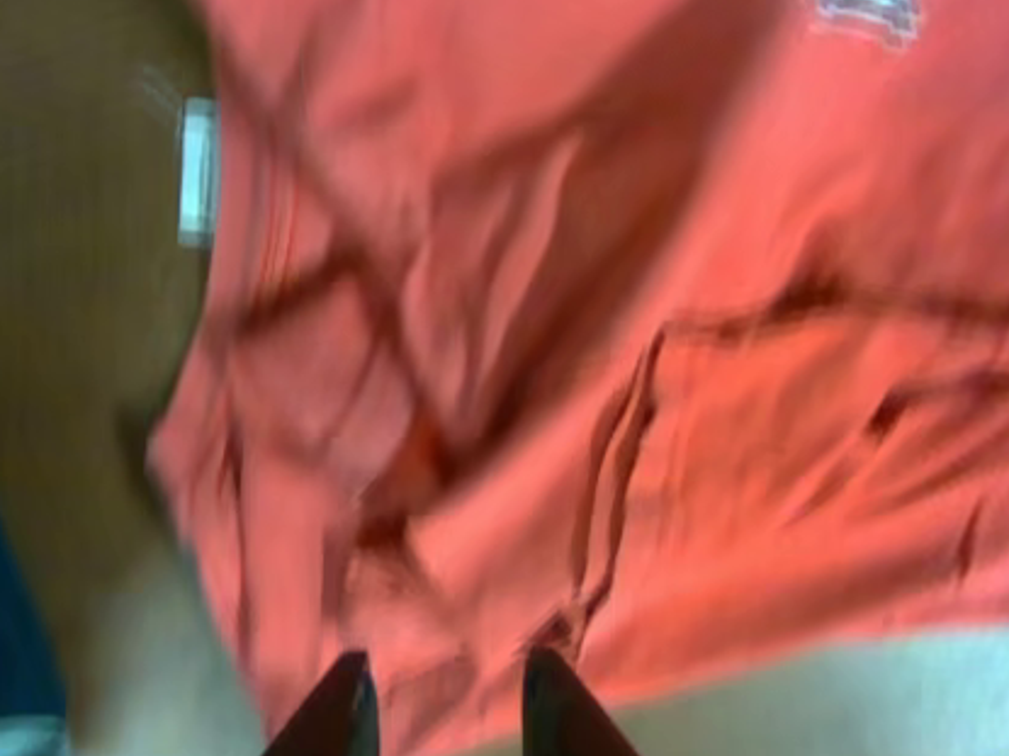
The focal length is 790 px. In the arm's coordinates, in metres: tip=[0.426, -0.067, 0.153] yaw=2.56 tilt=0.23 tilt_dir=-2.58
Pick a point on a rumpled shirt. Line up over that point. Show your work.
Rumpled shirt: pixel (771, 334)
Where the gripper would land: (406, 406)
Gap right in the picture ≈ 0.108 m
Gap up in the picture ≈ 0.021 m
Picture right, in the arm's axes = (cos(yaw), sin(yaw)) = (cos(2.56), sin(2.56)) = (-0.836, 0.549)
Picture up, in the arm's axes = (-sin(yaw), cos(yaw)) = (-0.549, -0.836)
Move = gap right · picture right + gap up · picture up = 0.108 · (-0.836, 0.549) + 0.021 · (-0.549, -0.836) = (-0.102, 0.042) m
Target = tip + move = (0.426, -0.067) + (-0.102, 0.042) = (0.324, -0.025) m
Distance to move = √((-0.102)² + 0.042²) = 0.110 m
Already lined up (within 0.02 m)? 0.110 ≥ 0.02, so no
